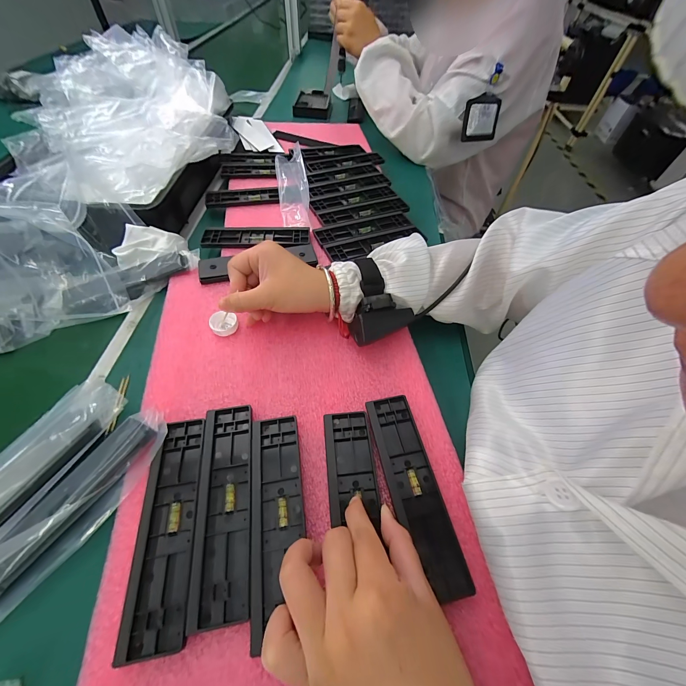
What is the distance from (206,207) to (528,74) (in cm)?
70.2

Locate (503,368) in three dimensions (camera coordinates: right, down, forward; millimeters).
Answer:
(157, 25, 288)

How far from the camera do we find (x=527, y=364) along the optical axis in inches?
10.31

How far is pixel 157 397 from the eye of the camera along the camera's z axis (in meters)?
0.30

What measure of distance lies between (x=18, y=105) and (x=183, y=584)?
126.9 cm

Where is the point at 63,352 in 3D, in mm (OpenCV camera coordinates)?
(-378, 12, 399)

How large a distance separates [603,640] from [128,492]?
1.107 ft

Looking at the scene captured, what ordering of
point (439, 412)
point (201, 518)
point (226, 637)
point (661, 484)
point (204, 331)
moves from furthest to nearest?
point (204, 331)
point (439, 412)
point (201, 518)
point (226, 637)
point (661, 484)

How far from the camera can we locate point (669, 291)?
7.3cm

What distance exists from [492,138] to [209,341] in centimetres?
73.6

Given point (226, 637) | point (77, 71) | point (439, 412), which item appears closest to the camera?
point (226, 637)

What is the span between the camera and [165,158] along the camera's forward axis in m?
0.45

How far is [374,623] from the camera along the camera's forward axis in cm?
15.1

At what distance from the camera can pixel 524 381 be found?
0.26 meters

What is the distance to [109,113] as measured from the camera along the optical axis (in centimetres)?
49.4

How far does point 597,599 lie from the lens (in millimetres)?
169

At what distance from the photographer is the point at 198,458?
266 millimetres

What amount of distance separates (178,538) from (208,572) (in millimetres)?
36

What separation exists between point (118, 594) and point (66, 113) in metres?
0.68

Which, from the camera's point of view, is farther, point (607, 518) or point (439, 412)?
point (439, 412)

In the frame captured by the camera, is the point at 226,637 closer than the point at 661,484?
No

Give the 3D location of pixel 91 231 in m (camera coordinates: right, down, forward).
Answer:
(-0.359, -0.158, 0.420)

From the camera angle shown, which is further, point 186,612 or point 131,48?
point 131,48
